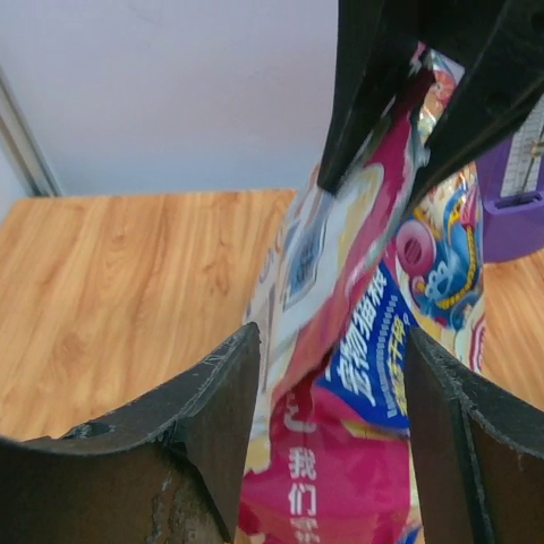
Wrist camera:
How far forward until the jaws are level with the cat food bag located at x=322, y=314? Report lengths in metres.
0.013 m
